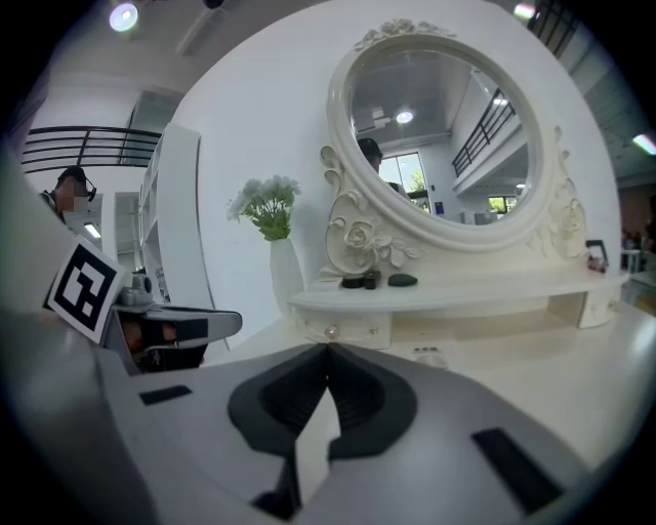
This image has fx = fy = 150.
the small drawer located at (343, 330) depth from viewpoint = 0.244 m
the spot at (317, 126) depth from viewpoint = 0.357 m
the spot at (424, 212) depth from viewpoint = 0.253 m
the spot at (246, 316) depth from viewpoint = 0.651 m
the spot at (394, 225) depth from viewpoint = 0.290 m
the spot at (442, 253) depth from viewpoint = 0.262 m
